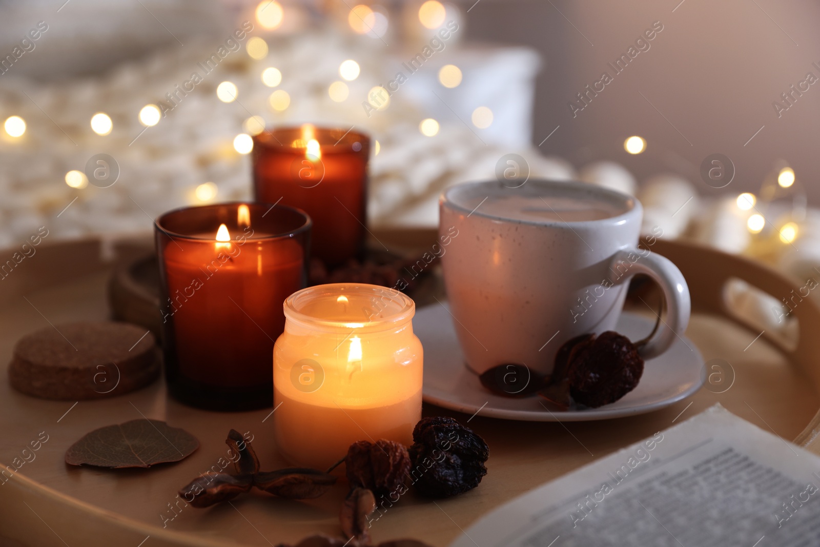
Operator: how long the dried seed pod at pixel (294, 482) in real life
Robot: ~3.5 centimetres.
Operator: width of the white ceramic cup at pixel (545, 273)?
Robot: ~11.9 centimetres.
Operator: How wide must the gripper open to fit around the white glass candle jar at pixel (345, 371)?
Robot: ~6.8 centimetres.
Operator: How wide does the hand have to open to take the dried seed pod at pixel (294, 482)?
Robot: ~1.3 centimetres.
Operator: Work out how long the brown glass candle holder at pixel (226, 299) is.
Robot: ~10.1 centimetres.
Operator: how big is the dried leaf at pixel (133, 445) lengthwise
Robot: ~6.1 centimetres.
